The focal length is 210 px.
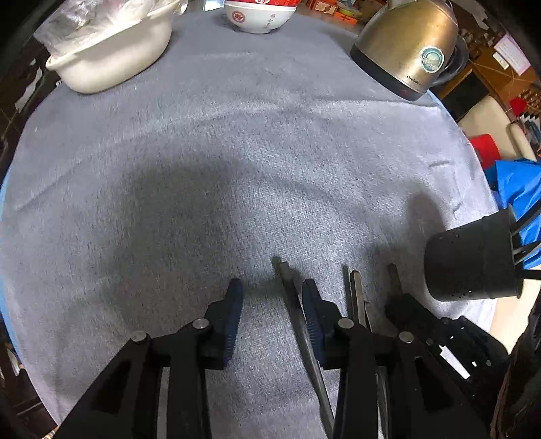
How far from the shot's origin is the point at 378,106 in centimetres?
21.0

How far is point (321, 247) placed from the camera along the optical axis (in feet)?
0.472

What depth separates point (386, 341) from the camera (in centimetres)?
7.0

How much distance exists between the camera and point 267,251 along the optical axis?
0.136m

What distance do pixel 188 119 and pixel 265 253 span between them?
5.18 inches

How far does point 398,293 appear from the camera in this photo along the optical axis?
0.479ft

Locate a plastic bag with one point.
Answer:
[84,27]

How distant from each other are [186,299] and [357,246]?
0.128 metres

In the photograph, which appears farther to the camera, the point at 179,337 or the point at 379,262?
the point at 379,262

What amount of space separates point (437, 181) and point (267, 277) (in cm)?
24.6

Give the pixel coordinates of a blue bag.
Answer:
(517, 188)

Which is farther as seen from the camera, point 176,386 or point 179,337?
point 179,337

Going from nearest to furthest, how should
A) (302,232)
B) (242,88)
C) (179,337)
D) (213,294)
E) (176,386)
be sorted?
1. (176,386)
2. (179,337)
3. (213,294)
4. (302,232)
5. (242,88)

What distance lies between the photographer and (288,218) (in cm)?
14.5

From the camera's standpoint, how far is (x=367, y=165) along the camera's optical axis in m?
0.174

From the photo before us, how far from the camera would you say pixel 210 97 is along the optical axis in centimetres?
16.2

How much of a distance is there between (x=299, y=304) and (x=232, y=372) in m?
0.064

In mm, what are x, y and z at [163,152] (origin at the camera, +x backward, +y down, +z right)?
(-140, -62, -84)

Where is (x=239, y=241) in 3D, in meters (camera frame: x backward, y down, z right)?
(-0.134, 0.007, -0.020)

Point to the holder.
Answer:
[473, 260]

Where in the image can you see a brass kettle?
(409,47)
